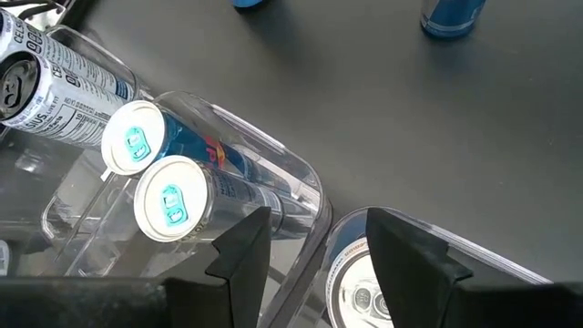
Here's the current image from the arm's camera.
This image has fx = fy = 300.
- 0.09 m: is the can @ (363, 296) farther than that from the camera? True or false?
- True.
- Depth to the point at (162, 169), please. I need it in metres. No need to be exact. Reply in plain English.
- The camera is 0.18 m from the point at (162, 169).
- Range to the point at (556, 179)? I need it in metres. No need to be exact. Reply in plain English.
- The camera is 0.24 m from the point at (556, 179).
- How far is the point at (424, 101) from where the picture was taken? I need it in metres. No need to be exact. Reply in plain English.
- 0.28 m from the camera.
- Of the point at (233, 80) and the point at (567, 155), is the latter farther from the camera? True or false?
- False.
- Which has the lower depth value, the point at (131, 189) or the point at (377, 186)? Reply in plain English.
- Should be the point at (377, 186).
- I want to know how far the point at (233, 80) is from the point at (556, 179). I need it in metres. No need to be exact. Reply in plain English.
- Roughly 0.33 m.
